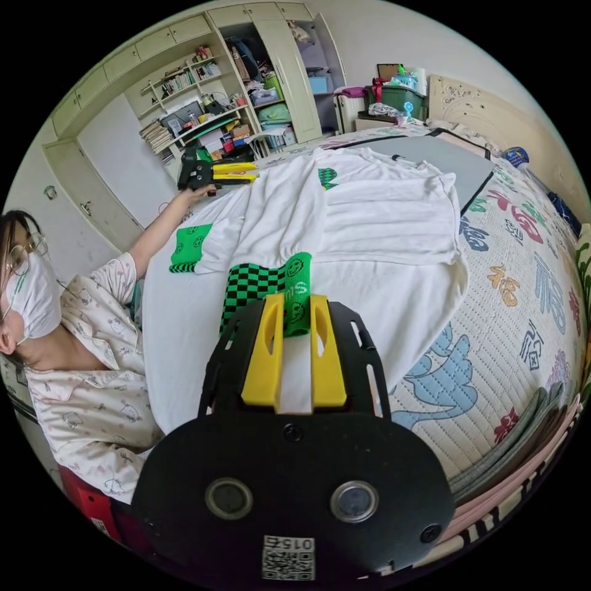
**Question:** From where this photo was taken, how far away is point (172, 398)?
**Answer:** 220 millimetres

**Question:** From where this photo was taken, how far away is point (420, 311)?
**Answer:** 198 millimetres

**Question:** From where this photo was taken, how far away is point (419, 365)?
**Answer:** 174 millimetres

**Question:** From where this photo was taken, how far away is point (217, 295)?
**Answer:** 297 millimetres

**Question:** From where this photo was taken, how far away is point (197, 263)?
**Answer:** 334 millimetres

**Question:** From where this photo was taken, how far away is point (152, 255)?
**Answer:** 493 millimetres

